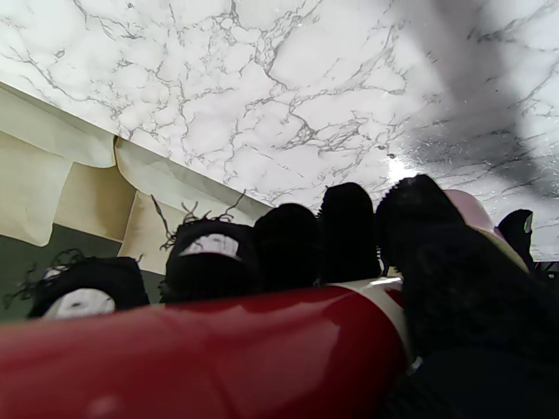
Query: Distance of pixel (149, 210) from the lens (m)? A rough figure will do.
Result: Approximately 0.63 m.
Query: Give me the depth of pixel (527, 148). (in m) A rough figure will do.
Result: Approximately 0.38 m.
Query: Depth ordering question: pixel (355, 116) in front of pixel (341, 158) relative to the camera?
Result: Yes.
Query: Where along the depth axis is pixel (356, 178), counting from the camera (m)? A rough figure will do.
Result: Approximately 0.50 m.
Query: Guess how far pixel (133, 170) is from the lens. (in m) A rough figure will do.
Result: Approximately 0.59 m.
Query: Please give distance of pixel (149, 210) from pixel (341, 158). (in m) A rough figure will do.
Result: Approximately 0.40 m.
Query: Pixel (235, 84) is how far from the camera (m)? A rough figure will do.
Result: Approximately 0.32 m.
